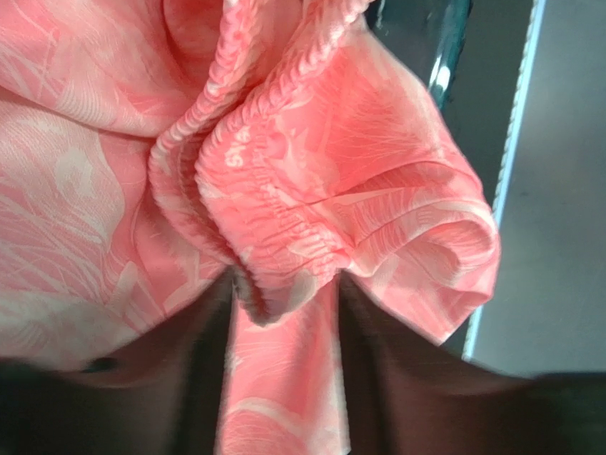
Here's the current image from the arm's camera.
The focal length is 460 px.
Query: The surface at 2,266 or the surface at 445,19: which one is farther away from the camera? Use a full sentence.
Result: In terms of distance to the camera, between the surface at 2,266 and the surface at 445,19 the larger belongs to the surface at 445,19.
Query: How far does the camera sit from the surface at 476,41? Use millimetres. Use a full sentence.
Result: In this image, the depth of the surface at 476,41 is roughly 294 millimeters.
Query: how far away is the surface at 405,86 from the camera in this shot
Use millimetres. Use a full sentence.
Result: The distance between the camera and the surface at 405,86 comes out to 159 millimeters.
